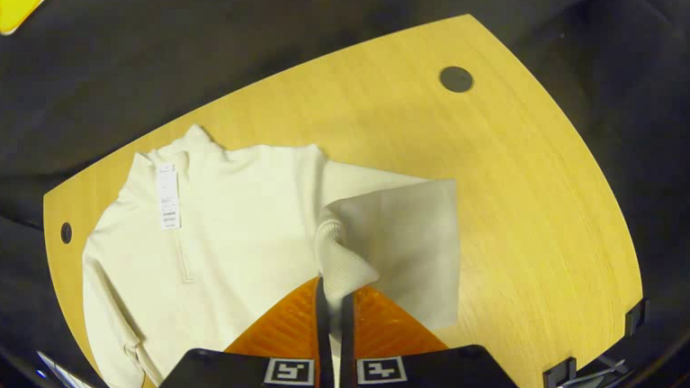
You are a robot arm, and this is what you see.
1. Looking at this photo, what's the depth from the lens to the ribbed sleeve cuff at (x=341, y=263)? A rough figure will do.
15 centimeters
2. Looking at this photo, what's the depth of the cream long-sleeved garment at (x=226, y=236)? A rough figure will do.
37 centimeters
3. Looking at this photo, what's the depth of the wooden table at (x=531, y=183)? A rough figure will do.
36 centimeters
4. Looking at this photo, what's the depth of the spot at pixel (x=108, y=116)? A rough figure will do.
37 centimeters
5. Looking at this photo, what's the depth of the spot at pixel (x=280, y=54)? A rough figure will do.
42 centimeters
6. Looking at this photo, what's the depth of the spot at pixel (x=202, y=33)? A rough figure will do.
32 centimeters
